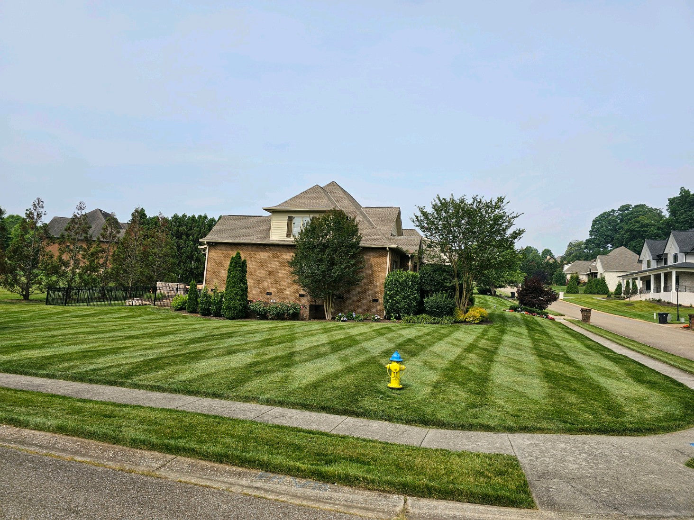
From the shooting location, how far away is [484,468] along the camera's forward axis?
4.90 meters

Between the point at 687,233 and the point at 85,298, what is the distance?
57.4m

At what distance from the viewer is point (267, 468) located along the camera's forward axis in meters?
4.75

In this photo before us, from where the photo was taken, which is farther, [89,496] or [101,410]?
[101,410]

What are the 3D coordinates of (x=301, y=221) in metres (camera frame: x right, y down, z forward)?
(-2.75, -2.32, 24.70)

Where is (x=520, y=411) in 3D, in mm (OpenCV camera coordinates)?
(3089, 2701, 7223)

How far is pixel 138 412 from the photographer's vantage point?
6.41 metres

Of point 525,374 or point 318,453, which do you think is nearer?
point 318,453

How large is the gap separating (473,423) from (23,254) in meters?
33.7

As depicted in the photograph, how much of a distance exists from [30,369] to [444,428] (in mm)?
8924

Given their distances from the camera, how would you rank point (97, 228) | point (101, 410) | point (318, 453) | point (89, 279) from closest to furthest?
1. point (318, 453)
2. point (101, 410)
3. point (89, 279)
4. point (97, 228)

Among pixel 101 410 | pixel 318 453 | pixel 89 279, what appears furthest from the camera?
pixel 89 279

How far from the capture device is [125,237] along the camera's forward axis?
33344 millimetres

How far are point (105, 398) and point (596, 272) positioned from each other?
287 feet

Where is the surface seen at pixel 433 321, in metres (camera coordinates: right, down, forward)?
(4.39, 3.13, 20.70)

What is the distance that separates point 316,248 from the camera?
70.8ft

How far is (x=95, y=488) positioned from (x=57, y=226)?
63117 millimetres

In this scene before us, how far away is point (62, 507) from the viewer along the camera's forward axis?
3.80m

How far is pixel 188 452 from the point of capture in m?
5.04

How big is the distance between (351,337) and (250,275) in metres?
11.9

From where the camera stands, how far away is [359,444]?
5.50 meters

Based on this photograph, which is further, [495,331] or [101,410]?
[495,331]

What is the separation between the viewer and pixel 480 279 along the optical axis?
22.6m
